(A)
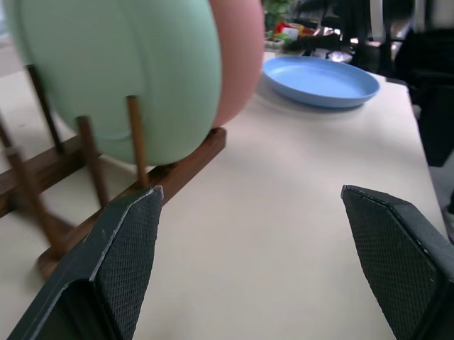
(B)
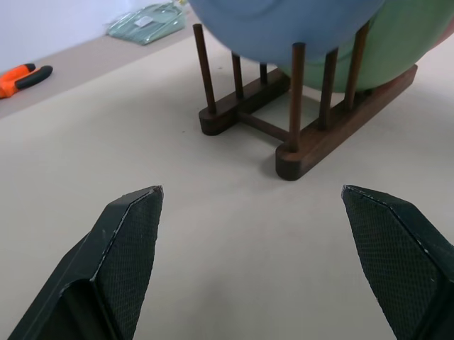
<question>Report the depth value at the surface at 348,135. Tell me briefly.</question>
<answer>I'd estimate 239 millimetres.</answer>
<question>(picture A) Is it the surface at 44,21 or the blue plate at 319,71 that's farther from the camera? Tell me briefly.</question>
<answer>The blue plate at 319,71 sits farther back.</answer>
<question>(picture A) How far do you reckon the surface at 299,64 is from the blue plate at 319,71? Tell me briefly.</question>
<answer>I get 40 millimetres.</answer>
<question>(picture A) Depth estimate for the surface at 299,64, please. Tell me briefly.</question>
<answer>The camera is 534 millimetres from the surface at 299,64.</answer>
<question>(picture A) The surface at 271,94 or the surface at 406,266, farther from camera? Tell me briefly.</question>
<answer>The more distant is the surface at 271,94.</answer>
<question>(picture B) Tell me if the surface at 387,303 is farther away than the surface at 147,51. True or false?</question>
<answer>False</answer>
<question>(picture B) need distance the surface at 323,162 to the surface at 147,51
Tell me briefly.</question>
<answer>It comes to 371 millimetres.</answer>
